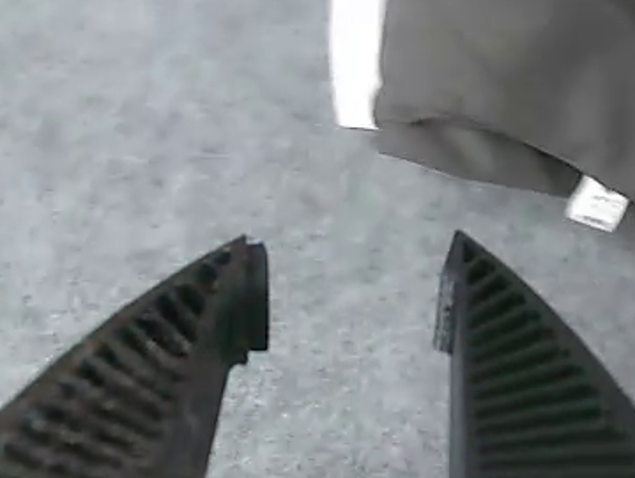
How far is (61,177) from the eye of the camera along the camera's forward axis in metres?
0.263

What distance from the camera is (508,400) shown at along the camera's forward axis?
98mm

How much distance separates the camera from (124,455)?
0.091m

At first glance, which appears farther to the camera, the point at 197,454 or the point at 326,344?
the point at 326,344

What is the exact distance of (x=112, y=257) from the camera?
0.270 metres

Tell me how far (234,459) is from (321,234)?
8.5cm

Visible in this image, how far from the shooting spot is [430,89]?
0.716 ft

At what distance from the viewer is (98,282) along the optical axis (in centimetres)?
27.2

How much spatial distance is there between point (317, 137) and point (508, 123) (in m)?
0.067

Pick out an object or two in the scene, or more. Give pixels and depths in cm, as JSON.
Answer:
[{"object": "dark shirt", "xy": [607, 41], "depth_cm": 22.2}]

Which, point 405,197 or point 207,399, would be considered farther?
point 405,197

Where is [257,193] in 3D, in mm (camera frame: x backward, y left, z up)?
(-266, 20, 15)

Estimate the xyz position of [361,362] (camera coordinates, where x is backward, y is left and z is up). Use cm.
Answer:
(-28.1, -1.5, -4.2)

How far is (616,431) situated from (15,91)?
0.220 meters

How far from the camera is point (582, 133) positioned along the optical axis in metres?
0.224

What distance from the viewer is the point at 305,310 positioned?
27.6cm

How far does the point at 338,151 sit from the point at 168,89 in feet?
0.193

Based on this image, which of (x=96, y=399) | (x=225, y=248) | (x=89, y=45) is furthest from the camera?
(x=89, y=45)
